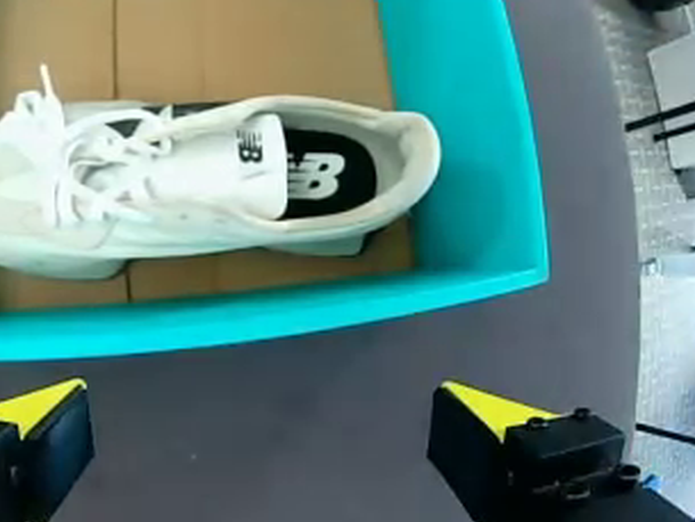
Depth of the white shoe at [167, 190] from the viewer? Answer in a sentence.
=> I'd estimate 21.2 cm.
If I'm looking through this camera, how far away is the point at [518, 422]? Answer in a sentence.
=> The point at [518, 422] sits about 8.7 cm away.
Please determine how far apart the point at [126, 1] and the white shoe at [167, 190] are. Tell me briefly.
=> Best guess: 18.5 cm.
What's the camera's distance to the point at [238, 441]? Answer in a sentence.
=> That's 32.3 cm.
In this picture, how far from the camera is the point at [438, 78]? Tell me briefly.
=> Roughly 30.5 cm.
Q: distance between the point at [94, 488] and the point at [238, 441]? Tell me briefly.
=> 11.4 cm
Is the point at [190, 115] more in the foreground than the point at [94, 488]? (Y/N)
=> Y.
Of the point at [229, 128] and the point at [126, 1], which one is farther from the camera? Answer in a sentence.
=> It would be the point at [126, 1].
